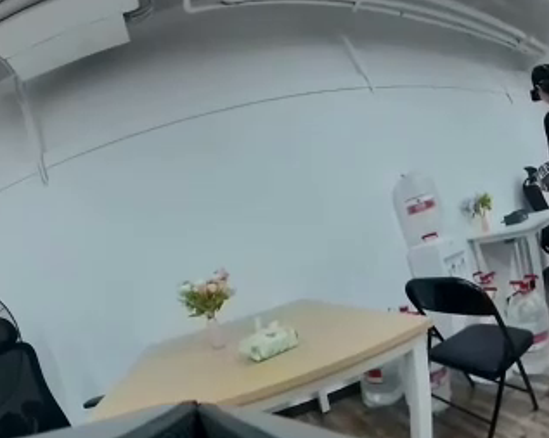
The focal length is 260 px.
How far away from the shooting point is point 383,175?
192.9cm

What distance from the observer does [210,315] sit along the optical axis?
0.941 meters

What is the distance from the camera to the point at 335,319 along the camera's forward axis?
0.922m

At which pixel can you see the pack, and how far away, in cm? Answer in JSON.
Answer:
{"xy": [269, 345], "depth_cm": 69.1}

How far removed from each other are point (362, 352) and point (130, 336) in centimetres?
132.3

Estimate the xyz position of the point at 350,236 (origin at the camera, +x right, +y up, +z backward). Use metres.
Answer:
(0.500, -0.103, -1.752)

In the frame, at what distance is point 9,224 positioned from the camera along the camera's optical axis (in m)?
1.225

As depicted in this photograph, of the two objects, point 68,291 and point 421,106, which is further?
point 421,106

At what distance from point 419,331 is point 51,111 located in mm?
2445

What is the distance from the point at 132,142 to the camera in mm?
1574

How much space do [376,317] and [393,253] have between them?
110.8 centimetres

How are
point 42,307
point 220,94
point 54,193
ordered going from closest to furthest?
point 42,307 < point 54,193 < point 220,94

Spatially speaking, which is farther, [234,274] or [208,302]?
[234,274]

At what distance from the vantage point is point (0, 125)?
135.2 cm

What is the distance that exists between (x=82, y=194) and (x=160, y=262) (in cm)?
69.9

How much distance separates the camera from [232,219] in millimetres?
1597

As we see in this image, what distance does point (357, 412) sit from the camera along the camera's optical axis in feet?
4.236

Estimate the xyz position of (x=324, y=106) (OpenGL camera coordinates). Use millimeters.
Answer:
(382, 824, -1964)
